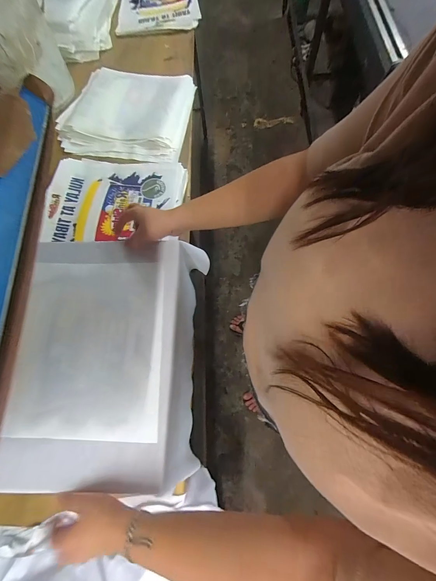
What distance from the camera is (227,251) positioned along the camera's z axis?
148.1cm

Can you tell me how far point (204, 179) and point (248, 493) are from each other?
1.696 meters

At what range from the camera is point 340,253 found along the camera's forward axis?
7.67 inches

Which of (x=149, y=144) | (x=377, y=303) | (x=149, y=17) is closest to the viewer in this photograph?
(x=377, y=303)

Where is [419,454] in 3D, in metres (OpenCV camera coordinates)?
(0.095, 0.078, 0.121)

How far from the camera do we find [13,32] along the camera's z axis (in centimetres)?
66.8

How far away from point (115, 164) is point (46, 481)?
0.783 meters

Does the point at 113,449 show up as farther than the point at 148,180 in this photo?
No

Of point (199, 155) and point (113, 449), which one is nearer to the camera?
point (113, 449)

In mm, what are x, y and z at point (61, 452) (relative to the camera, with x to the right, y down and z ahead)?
(-241, 250, 393)

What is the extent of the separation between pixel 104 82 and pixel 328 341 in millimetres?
1104

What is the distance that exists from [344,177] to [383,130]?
5.1cm

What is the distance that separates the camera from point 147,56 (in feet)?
3.179

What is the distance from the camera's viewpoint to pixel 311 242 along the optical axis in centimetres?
21.2

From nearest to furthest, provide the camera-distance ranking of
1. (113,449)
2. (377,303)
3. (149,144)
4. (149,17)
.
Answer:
(377,303)
(113,449)
(149,144)
(149,17)

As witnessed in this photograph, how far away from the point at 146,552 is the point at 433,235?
0.402 metres

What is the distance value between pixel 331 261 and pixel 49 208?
0.775 m

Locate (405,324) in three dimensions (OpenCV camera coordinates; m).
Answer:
(0.120, 0.022, 0.163)

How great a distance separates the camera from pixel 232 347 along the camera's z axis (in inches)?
52.78

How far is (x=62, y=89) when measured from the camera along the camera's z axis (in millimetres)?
880

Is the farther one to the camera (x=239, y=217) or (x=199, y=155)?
(x=199, y=155)

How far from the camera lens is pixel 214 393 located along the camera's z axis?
4.214 feet

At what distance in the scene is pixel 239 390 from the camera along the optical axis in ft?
4.293
